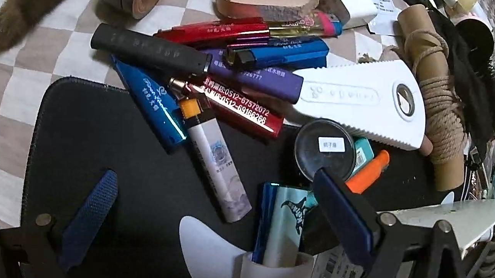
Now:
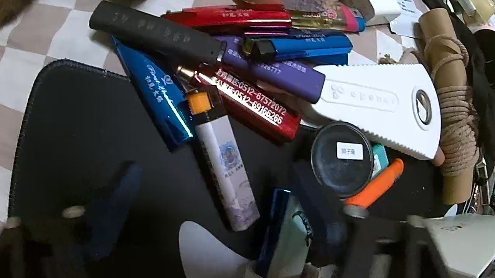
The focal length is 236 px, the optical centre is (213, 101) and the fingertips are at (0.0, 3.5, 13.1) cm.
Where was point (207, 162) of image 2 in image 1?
[200, 160]
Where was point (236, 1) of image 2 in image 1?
[220, 17]
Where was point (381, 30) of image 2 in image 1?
[359, 32]
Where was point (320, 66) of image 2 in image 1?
[300, 69]
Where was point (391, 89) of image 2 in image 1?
[371, 86]
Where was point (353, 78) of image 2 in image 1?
[331, 78]
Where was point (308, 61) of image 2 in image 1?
[287, 66]
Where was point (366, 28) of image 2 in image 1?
[343, 31]
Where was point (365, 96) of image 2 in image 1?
[344, 94]
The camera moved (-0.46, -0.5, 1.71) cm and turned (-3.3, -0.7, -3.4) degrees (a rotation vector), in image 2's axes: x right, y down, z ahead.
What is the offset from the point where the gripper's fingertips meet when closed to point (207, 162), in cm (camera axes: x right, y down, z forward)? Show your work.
Same point in image 1: (200, 160)
Lens distortion: small
Without the rotation = (200, 160) rotated by (3.3, 0.7, 3.4) degrees = (200, 145)
Shift in y = 145 - 162 = -17 px
Pixels from centre = 145 - 101 = 44 px
Depth = (focal length · move down - pixels from centre · move ahead) / shift = (236 · (-0.5) - 44 · 1.71) / (-17) = (-118 - 75.24) / (-17) = -193.24 / (-17) = 11.4 cm
Right of the camera = (x - centre x) · depth / focal length = (207 - 213) · 11.4 / 236 = -0.3 cm
Down from the camera = (y - centre y) · depth / focal length = (162 - 101) · 11.4 / 236 = 2.9 cm
Offset = (right, down, depth) - fingertips = (-0.3, 2.9, 11.4) - (0.0, 3.5, 13.1) = (-0.3, -0.6, -1.7) cm
Between the fingers? yes
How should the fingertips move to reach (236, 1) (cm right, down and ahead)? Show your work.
Same point in image 1: (220, 17)
Lens distortion: small
Without the rotation = (220, 17) rotated by (3.3, 0.7, 3.4) degrees = (229, 2)
Shift in x = 229 - 236 = -7 px, too small to triangulate
Estimated depth ≈ 15.4 cm
Right of the camera ≈ 1.6 cm
Down from the camera ≈ -7.0 cm
Offset = (right, down, depth) - fingertips = (1.6, -7.0, 15.4) - (0.0, 3.5, 13.1) = (1.6, -10.5, 2.3) cm
Between the fingers? no
